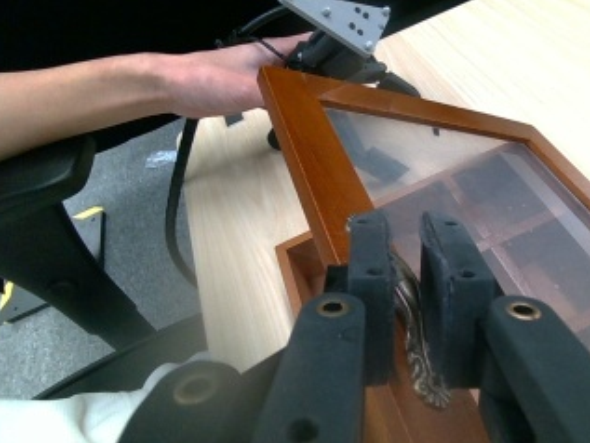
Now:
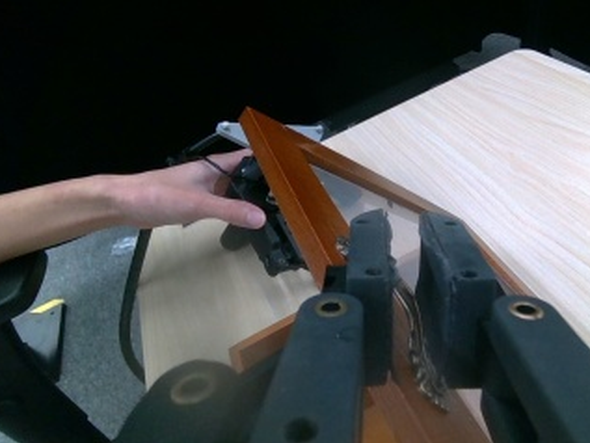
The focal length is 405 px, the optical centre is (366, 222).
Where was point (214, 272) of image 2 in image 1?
[261, 171]
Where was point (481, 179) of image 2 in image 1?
[553, 85]
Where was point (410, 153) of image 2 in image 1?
[473, 55]
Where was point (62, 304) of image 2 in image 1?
[101, 212]
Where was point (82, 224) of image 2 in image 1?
[130, 106]
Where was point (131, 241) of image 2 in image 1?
[164, 153]
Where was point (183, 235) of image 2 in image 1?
[227, 134]
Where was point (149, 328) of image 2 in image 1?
[197, 222]
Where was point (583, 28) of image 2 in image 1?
out of view
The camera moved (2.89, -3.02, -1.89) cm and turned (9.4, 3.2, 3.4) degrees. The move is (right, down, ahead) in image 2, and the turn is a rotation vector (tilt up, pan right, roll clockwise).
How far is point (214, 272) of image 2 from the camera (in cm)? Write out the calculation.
Match in image 1: (261, 171)
Lens distortion: small
Corrected for the turn = (261, 171) rotated by (-9.4, -3.2, -3.4) degrees = (236, 244)
Disparity in y = 244 − 272 = -28 px
Pixels from centre = 244 − 222 = 22 px
Depth = (focal length × move down − pixels from centre × move ahead) / disparity = (405 × (-3.02) − 22 × (-1.89)) / (-28) = (-1223.1 − (-41.58)) / (-28) = -1181.52 / (-28) = 42.2 cm
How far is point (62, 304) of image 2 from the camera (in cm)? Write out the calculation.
Match in image 1: (101, 212)
Lens distortion: small
Corrected for the turn = (101, 212) rotated by (-9.4, -3.2, -3.4) degrees = (66, 297)
Disparity in y = 297 − 304 = -7 px, too small to triangulate
Estimated depth ≈ 140.5 cm
